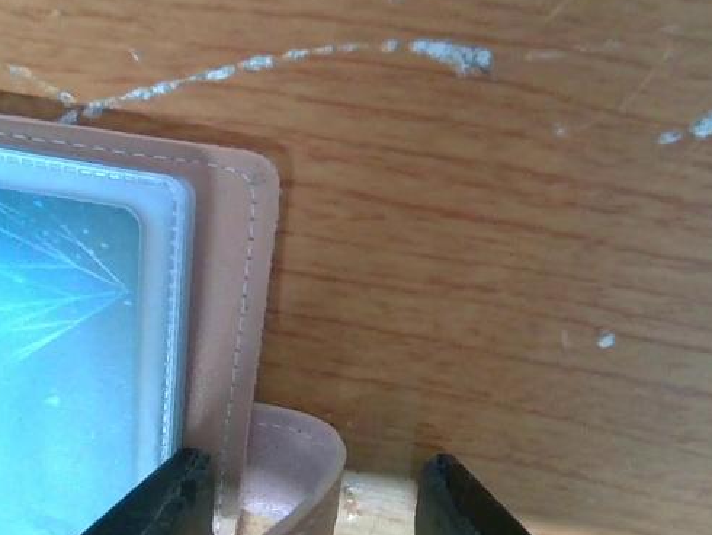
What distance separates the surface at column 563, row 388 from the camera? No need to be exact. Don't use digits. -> Nine centimetres.
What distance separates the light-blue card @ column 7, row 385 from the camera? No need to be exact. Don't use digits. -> Eight centimetres.
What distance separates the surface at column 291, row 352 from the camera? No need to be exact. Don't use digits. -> Nine centimetres.
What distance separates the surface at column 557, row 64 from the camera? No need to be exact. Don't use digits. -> Eight centimetres.
